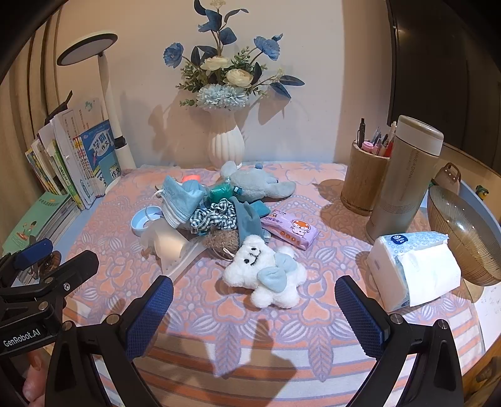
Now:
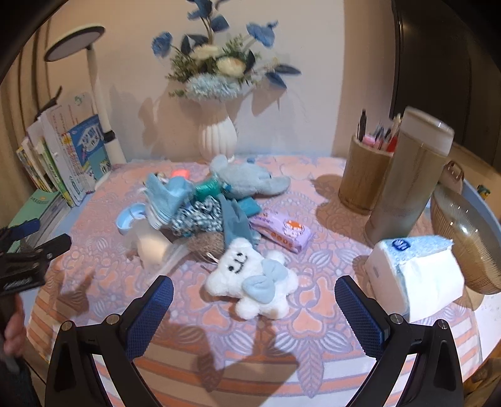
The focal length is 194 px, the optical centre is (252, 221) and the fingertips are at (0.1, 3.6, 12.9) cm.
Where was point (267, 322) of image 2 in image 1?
[279, 311]
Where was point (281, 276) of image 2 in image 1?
[292, 267]
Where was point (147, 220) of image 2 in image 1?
[164, 219]
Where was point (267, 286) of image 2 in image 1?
[279, 276]
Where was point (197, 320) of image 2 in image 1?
[213, 311]
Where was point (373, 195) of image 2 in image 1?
[373, 196]
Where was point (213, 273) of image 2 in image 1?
[230, 266]
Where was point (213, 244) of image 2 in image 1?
[228, 241]
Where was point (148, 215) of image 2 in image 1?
[166, 215]
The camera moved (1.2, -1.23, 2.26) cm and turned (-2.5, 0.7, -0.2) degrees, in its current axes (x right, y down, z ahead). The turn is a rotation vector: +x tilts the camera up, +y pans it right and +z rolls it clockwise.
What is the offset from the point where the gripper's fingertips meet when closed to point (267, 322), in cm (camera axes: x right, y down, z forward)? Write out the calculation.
In image 1: (279, 311)
Lens distortion: too large to triangulate
Estimated depth ≈ 18.3 cm
Right of the camera ≈ 1.5 cm
Down from the camera ≈ 10.5 cm
From the fingertips = (right, down, depth) - fingertips = (1.5, 10.5, 18.3) - (0.1, 3.6, 12.9) = (1.4, 6.9, 5.4) cm
Between the fingers? no
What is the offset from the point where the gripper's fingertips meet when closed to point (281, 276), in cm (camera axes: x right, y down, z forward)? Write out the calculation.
In image 1: (292, 267)
Lens distortion: small
Corrected for the turn = (292, 267) rotated by (2.5, -0.7, 0.2) degrees = (289, 258)
Parallax in y = 258 - 276 = -18 px
Pixels from centre = 258 - 221 = 37 px
Depth = (focal length · move down - pixels from centre · move ahead) / parallax = (194 · (-1.23) - 37 · 2.26) / (-18) = (-238.62 - 83.62) / (-18) = -322.24 / (-18) = 17.9 cm
Right of the camera ≈ 2.8 cm
Down from the camera ≈ 5.3 cm
From the fingertips = (right, down, depth) - fingertips = (2.8, 5.3, 17.9) - (0.1, 3.6, 12.9) = (2.7, 1.7, 5.0) cm
Between the fingers? no
